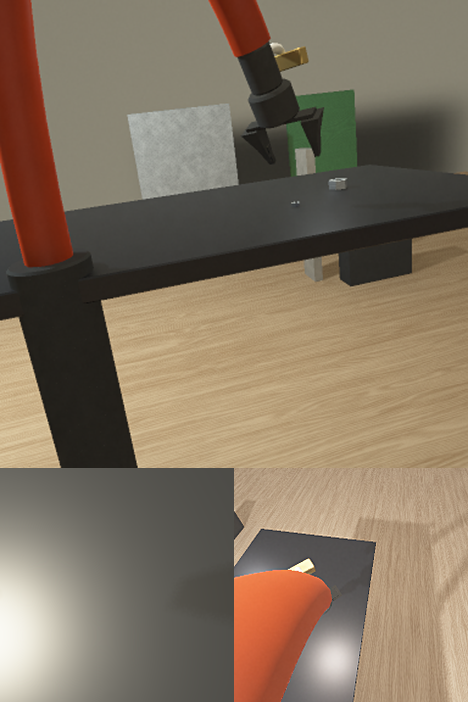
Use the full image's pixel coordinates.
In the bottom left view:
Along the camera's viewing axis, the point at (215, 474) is 23.9 centimeters out.
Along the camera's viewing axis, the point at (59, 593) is 21.3 centimeters out.
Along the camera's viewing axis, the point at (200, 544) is 23.3 centimeters out.
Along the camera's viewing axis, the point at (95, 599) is 21.7 centimeters out.
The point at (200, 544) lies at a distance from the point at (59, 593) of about 7.1 centimeters.
